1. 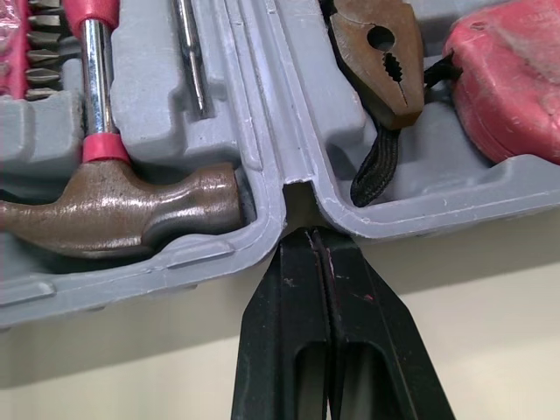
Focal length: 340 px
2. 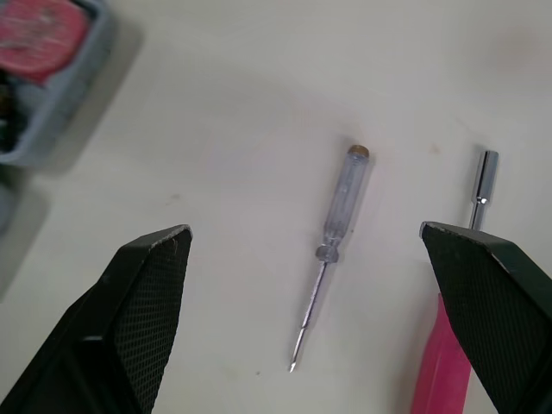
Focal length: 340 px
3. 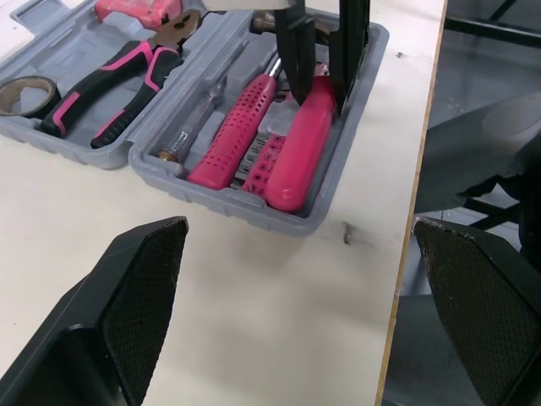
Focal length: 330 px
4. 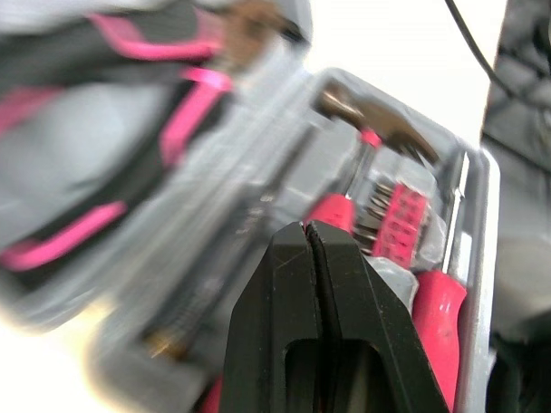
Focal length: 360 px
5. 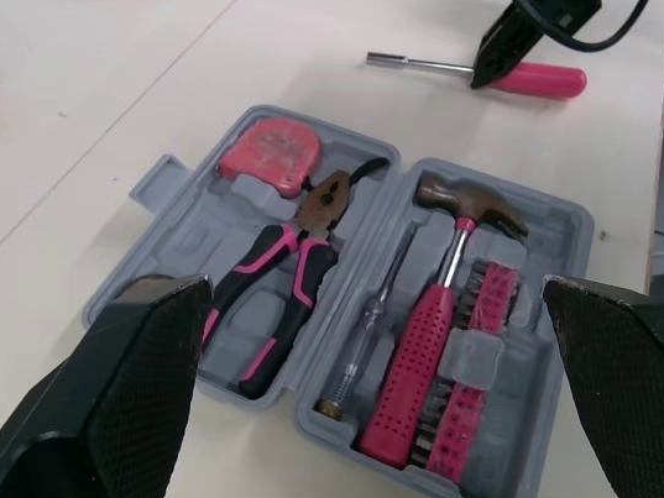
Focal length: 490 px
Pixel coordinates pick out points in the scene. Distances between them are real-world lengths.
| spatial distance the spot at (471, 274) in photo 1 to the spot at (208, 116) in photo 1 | 91 millimetres |
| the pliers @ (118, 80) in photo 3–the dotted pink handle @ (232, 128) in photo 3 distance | 103 millimetres |
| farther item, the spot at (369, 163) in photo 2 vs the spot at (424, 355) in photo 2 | the spot at (369, 163) in photo 2 |
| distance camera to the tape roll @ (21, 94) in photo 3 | 236 millimetres |
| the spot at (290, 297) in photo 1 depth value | 64 millimetres |
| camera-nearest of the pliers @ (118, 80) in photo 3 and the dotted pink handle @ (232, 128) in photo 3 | the dotted pink handle |
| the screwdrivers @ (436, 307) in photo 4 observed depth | 142 millimetres |
